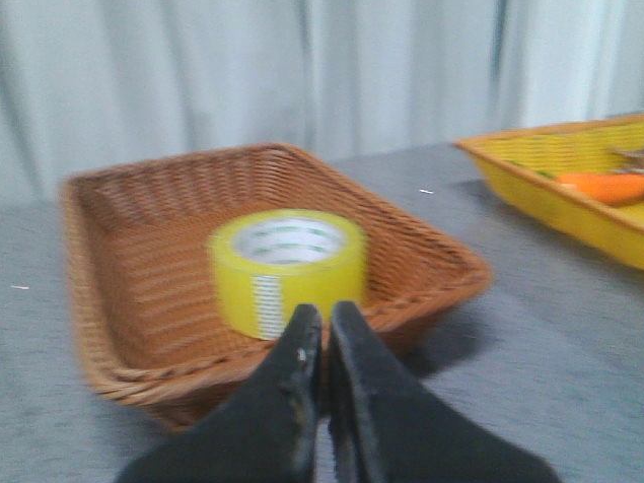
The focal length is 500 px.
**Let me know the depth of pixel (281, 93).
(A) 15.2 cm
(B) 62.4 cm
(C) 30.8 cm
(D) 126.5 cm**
(B) 62.4 cm

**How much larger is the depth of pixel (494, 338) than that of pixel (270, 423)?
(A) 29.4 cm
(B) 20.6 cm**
(A) 29.4 cm

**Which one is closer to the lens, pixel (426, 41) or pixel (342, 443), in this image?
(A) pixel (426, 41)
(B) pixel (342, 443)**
(B) pixel (342, 443)

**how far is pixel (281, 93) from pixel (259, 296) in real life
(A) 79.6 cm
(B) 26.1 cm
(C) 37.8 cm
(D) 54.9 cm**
(C) 37.8 cm

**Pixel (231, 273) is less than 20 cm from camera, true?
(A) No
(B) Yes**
(A) No

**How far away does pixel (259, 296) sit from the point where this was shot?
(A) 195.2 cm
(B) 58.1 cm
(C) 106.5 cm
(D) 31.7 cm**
(D) 31.7 cm

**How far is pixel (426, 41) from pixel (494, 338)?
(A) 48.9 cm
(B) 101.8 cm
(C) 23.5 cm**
(A) 48.9 cm

